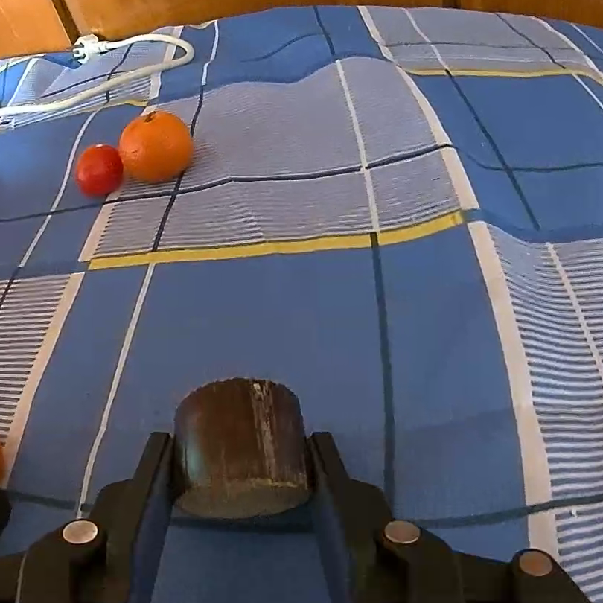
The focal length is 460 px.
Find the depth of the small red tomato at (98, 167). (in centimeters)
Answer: It's roughly 22.1 cm from the lens.
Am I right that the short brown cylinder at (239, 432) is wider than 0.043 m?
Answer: nope
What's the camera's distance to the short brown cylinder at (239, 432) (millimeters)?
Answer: Close to 100 mm.
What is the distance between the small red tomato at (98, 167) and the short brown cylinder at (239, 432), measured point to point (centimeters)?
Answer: 17.6 cm or so.
